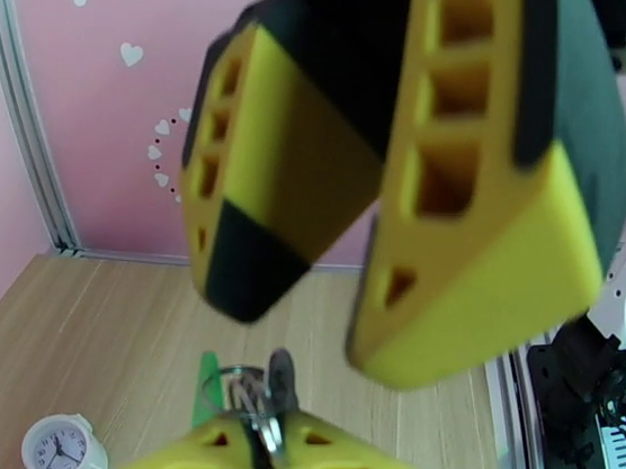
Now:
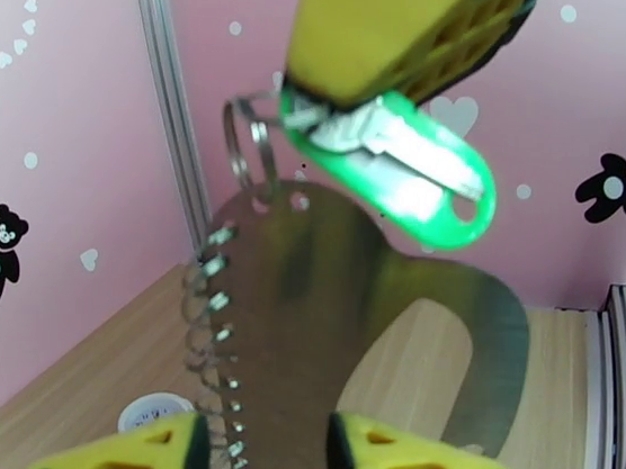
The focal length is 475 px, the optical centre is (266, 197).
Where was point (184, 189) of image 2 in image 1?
[33, 174]
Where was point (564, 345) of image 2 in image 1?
hidden
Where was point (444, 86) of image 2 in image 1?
moved
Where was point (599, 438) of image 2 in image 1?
[504, 404]
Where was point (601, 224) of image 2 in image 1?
hidden
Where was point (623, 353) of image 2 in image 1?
hidden
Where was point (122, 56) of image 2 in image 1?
out of view
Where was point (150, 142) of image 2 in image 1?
out of view
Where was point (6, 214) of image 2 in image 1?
out of view
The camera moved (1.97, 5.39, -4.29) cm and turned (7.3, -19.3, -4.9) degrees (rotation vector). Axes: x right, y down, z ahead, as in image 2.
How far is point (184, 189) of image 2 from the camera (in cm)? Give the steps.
Same point in image 1: (33, 174)
Lens distortion: too large to triangulate
Depth ≈ 88.0 cm
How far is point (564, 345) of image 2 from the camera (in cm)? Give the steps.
Same point in image 1: hidden, so can't triangulate
Depth ≈ 47.1 cm
